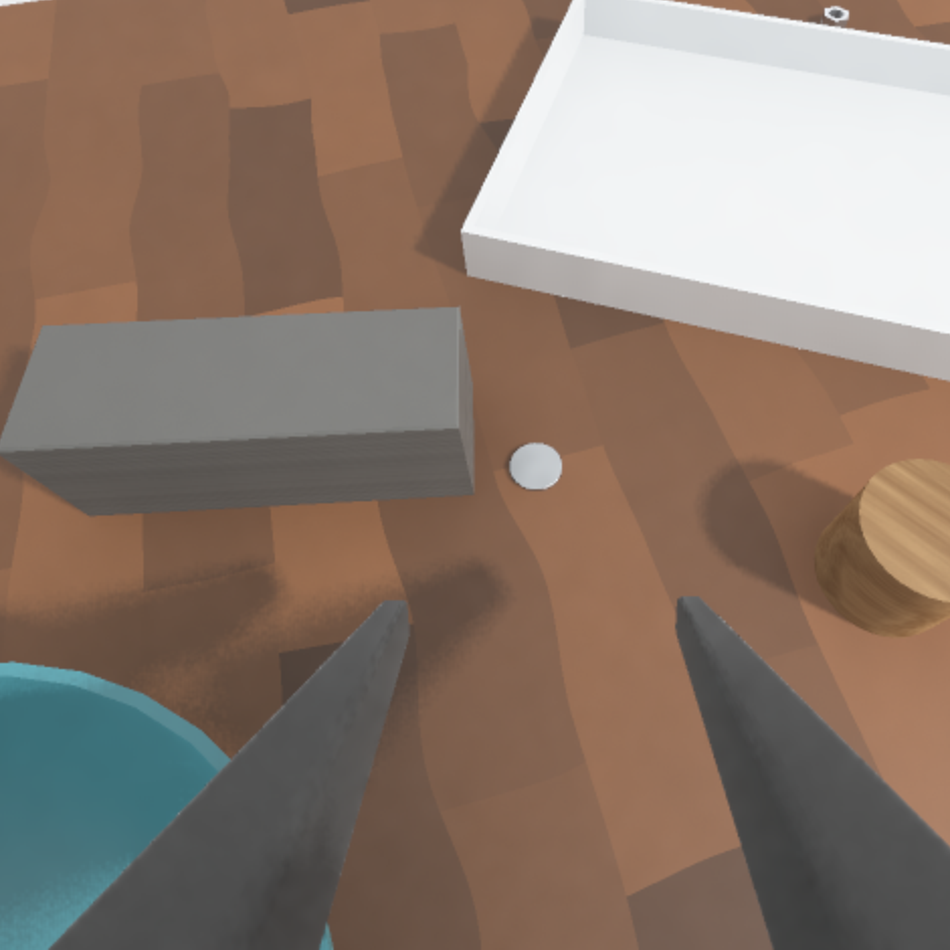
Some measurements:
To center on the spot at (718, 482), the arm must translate right.
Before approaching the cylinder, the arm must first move 106 millimetres right and 5 millimetres up.
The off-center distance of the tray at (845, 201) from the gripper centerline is 140 millimetres right.
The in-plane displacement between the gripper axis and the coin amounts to 2 millimetres left and 10 millimetres up.
